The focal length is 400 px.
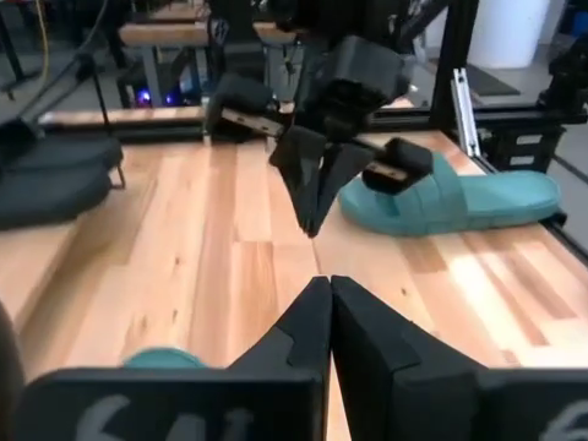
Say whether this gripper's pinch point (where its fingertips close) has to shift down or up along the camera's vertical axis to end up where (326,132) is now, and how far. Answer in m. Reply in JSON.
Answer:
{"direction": "up", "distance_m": 0.088}

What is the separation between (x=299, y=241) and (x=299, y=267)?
4.5cm

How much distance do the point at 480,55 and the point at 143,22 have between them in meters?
3.820

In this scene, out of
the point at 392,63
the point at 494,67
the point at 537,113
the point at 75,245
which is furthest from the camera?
the point at 494,67

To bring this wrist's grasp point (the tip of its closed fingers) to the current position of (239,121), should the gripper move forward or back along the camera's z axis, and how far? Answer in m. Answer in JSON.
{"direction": "forward", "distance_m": 0.198}

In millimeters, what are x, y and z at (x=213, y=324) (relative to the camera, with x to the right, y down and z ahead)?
(-72, 93, 354)

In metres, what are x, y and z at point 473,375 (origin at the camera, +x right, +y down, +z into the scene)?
(0.017, 0.015, 0.037)

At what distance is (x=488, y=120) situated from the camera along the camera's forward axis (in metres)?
0.734

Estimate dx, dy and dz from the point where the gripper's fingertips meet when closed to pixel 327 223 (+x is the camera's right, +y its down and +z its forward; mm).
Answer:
(31, -16, 375)

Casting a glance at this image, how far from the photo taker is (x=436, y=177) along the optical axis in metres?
0.447

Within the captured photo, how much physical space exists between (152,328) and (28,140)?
0.332m

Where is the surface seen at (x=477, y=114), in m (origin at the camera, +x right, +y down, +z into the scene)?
(0.348, -0.201, 0.752)

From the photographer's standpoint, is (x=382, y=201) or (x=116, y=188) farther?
(x=116, y=188)

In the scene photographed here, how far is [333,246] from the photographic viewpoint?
44.5 centimetres

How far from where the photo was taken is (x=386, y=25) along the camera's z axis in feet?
0.970

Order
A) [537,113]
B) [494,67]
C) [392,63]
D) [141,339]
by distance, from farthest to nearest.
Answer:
[494,67] > [537,113] > [141,339] > [392,63]

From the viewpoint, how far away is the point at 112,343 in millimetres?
336

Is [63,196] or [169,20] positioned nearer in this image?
[63,196]

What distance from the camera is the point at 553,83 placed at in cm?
75.3

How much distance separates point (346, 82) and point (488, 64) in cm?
489.7

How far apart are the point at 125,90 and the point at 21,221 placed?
7.811 feet

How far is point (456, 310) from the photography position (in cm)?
36.4

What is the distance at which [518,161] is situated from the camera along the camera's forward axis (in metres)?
0.774

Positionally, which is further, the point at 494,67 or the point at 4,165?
the point at 494,67

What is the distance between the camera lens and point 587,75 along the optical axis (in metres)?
0.704

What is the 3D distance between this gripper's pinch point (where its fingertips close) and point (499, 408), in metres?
0.075

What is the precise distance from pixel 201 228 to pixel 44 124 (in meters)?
0.461
